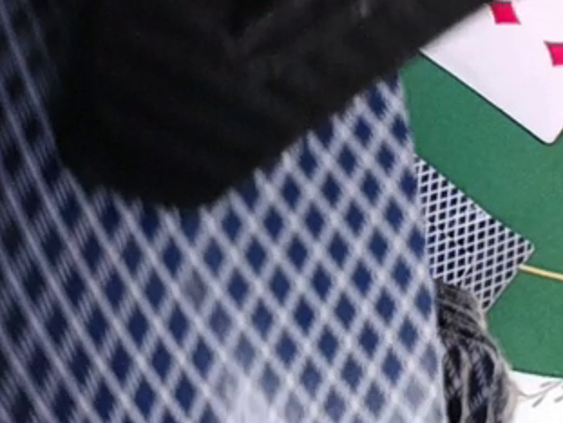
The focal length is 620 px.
Operator: In the actual world, the spot at pixel <332, 56> is how far from the spot at pixel <554, 263>?
Robot: 0.184 m.
Operator: In the actual world, the spot at pixel <558, 143> is how far from the spot at pixel <511, 216>?
Robot: 0.034 m.
Operator: In the actual world, the spot at pixel <549, 4> is how far from the spot at pixel <540, 416>?
Robot: 0.156 m.
Operator: what depth is the spot at pixel <484, 159> at
Robot: 0.212 m.
Operator: nearer the camera? the spot at pixel <332, 56> or the spot at pixel <540, 416>
Robot: The spot at pixel <332, 56>.
Operator: From the camera, how far is the spot at pixel <558, 143>?
Robot: 0.212 m.
Operator: Where along the depth axis is the spot at pixel <549, 4>, counting from the camera?
Robot: 0.213 m.
Operator: What's the depth to the spot at pixel <554, 263>?
Robot: 0.208 m.
